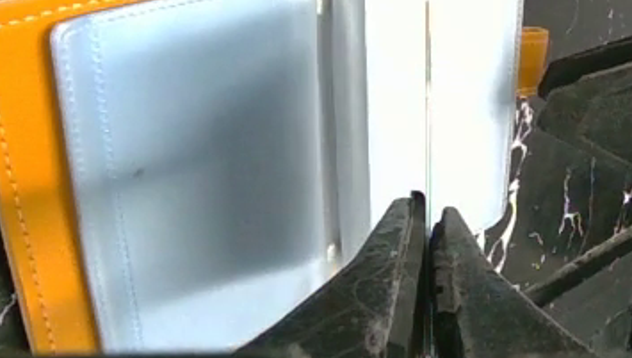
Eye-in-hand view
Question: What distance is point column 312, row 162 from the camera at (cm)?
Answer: The depth is 19.8 cm.

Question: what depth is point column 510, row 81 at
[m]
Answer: 0.223 m.

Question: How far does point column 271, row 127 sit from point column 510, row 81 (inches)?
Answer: Roughly 3.1 in in a straight line.

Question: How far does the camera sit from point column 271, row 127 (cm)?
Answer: Its depth is about 18.6 cm.

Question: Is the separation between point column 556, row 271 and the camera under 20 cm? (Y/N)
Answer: N.

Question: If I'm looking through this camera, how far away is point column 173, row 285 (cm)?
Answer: Maybe 18.5 cm.

